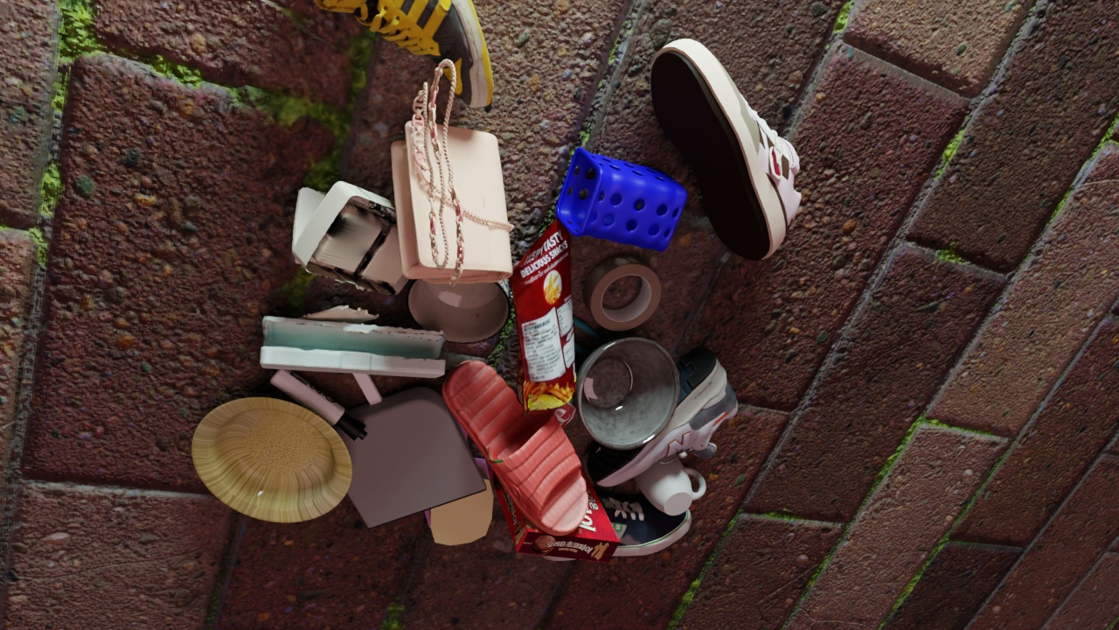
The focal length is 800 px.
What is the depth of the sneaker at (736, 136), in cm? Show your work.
Opposite edges: (676, 39), (782, 243)
True size across the line of sight: about 26.2 cm
Size in the image = sqrt((782 - 676)^2 + (243 - 39)^2) = 230 px
Distance = focal length * true size / size in the image = 800 * 26.2 / 230 = 91.1 cm
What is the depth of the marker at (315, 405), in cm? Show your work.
Opposite edges: (274, 373), (366, 436)
True size across the line of sight: about 12.9 cm
Size in the image = sqrt((366 - 274)^2 + (436 - 373)^2) = 112 px
Distance = focal length * true size / size in the image = 800 * 12.9 / 112 = 92.1 cm
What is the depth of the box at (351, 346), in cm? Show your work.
Opposite edges: (262, 340), (442, 353)
True size across the line of sight: about 20.0 cm
Size in the image = sqrt((442 - 262)^2 + (353 - 340)^2) = 180 px
Distance = focal length * true size / size in the image = 800 * 20.0 / 180 = 88.9 cm
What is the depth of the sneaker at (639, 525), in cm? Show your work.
Opposite edges: (606, 514), (691, 514)
True size across the line of sight: about 12.4 cm
Size in the image = 691 - 606 = 85 px
Distance = focal length * true size / size in the image = 800 * 12.4 / 85 = 116.7 cm
